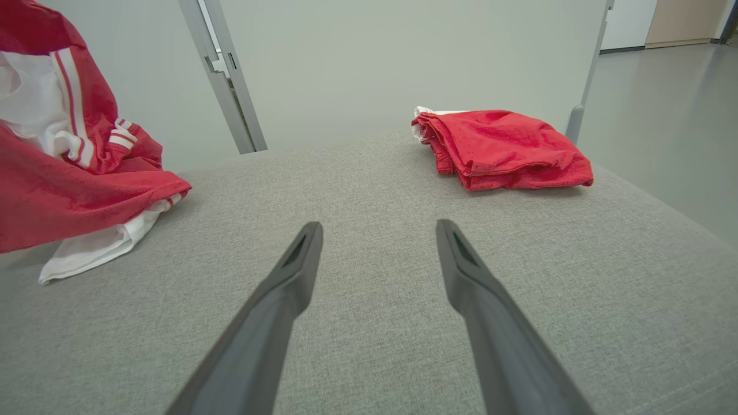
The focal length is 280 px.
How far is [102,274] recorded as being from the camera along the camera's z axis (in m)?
0.258

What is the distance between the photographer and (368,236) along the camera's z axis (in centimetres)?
26.5

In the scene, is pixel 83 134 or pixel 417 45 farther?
pixel 417 45

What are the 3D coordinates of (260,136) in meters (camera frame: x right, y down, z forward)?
(-0.289, -0.192, 0.773)

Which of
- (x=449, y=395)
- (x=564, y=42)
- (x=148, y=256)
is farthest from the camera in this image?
(x=564, y=42)

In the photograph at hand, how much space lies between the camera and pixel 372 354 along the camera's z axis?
186 millimetres

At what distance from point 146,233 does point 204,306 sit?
144 mm

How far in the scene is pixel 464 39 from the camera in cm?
72.4

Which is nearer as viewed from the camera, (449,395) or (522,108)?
(449,395)

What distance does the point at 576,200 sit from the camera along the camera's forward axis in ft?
0.936

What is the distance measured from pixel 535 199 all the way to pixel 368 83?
22.73 inches

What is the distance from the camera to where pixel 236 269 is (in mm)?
246

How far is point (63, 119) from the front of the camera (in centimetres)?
28.0

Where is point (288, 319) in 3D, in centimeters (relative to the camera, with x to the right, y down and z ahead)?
(-2.1, 3.0, 7.6)

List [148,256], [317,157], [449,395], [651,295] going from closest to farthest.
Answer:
[449,395]
[651,295]
[148,256]
[317,157]

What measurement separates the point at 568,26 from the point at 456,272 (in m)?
0.984

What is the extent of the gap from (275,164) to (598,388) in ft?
1.323

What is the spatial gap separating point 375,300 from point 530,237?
0.149 m

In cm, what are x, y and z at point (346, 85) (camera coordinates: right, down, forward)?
(-5.4, -31.4, 73.7)

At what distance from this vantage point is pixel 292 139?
2.590 feet

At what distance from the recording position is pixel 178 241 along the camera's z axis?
282 millimetres

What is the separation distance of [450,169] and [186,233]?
0.291 metres

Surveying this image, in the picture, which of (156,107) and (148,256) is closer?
(148,256)
